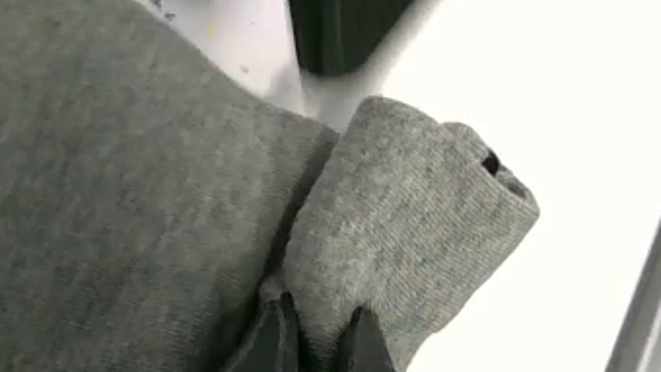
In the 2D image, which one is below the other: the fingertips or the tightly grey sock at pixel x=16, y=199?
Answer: The fingertips.
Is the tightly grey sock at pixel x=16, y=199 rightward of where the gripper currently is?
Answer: No
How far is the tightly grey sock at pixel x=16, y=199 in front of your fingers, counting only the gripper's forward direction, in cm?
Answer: 1.0 cm forward.
